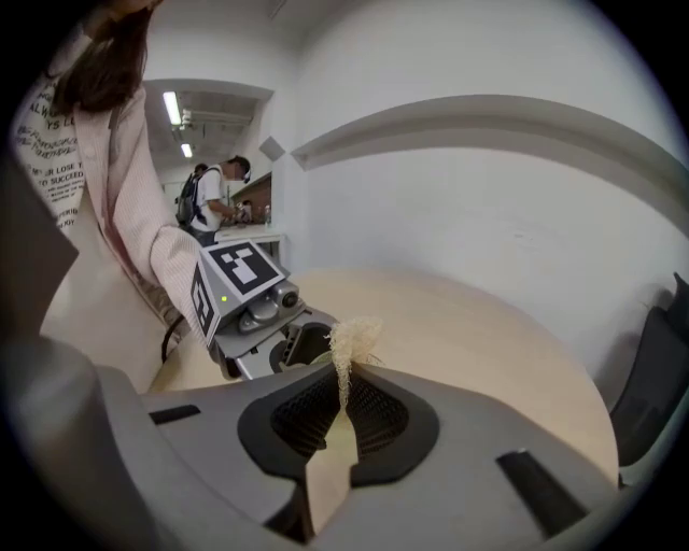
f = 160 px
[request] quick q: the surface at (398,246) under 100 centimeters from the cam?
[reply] yes
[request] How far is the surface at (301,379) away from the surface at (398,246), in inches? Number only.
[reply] 31.1
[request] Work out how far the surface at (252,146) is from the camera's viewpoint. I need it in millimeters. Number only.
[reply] 1957
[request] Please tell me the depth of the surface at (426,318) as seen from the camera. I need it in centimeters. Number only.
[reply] 37.9
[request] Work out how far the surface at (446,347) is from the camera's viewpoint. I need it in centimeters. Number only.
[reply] 28.9
